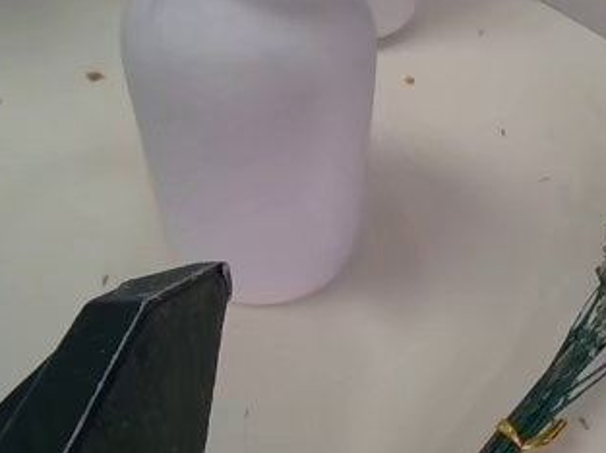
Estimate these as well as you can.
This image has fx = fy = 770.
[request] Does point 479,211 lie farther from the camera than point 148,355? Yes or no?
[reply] Yes
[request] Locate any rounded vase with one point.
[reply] 254,74
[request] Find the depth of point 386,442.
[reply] About 10.1 inches from the camera.
